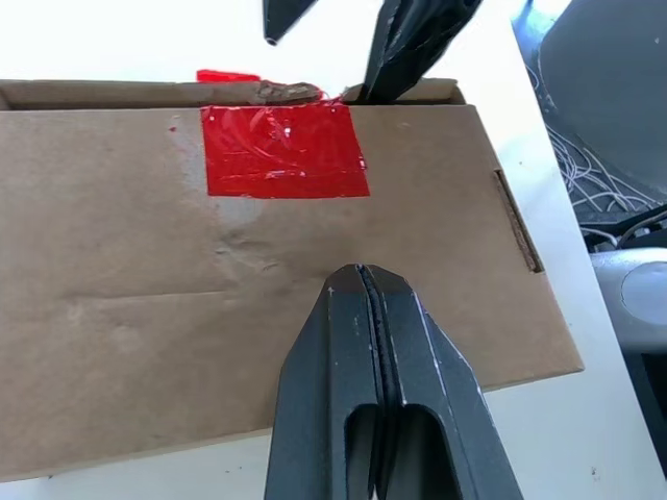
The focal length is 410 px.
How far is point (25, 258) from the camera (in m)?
0.088
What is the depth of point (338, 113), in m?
0.115
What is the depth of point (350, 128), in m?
0.115
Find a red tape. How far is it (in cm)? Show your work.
Location: (267, 151)
Edge pixels: (205, 155), (359, 148)
Apparent span = sqrt((359 - 205)^2 + (155 - 148)^2) = 154 px
Real span ≈ 4.1 cm
Depth = focal length * real span / apparent span = 410 * 4.1 / 154 = 10.9 cm
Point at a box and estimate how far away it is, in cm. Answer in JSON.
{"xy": [158, 297], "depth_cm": 9.1}
